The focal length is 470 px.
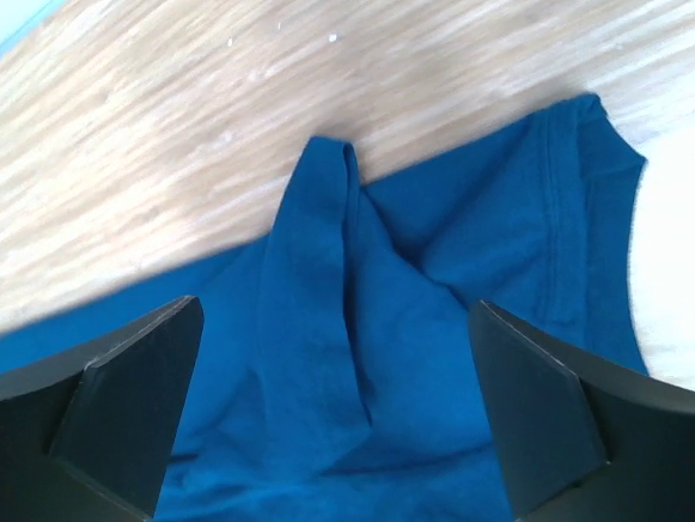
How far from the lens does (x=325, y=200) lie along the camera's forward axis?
0.217 meters

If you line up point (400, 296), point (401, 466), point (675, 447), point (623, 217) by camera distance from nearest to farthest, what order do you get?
1. point (675, 447)
2. point (623, 217)
3. point (400, 296)
4. point (401, 466)

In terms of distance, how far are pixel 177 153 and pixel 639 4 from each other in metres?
0.219

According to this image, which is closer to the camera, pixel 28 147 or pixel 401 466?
pixel 401 466

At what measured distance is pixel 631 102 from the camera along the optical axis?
0.182m

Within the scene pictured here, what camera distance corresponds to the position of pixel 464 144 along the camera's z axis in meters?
0.203

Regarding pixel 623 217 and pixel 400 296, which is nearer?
pixel 623 217

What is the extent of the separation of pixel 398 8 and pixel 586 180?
4.15 inches

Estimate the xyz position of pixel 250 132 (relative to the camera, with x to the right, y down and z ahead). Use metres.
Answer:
(-0.049, -0.065, 0.234)

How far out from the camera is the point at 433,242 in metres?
0.212

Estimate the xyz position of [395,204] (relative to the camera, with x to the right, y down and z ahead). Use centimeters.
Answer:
(2.2, -2.6, 21.8)

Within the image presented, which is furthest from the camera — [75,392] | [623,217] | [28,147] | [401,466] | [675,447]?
[28,147]

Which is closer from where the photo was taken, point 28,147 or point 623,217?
point 623,217

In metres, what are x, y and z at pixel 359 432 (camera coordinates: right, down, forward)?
(0.006, 0.085, 0.232)

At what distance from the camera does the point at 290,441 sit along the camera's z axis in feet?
0.774

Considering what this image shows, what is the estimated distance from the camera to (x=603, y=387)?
0.078 metres

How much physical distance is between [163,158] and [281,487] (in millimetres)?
196

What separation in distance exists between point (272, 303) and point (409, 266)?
69 millimetres

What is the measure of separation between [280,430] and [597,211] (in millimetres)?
178

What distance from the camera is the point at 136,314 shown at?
0.960ft

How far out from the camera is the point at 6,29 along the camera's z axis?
0.854 ft

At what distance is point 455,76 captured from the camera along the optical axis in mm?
198

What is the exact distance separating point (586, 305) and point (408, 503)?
0.138 meters
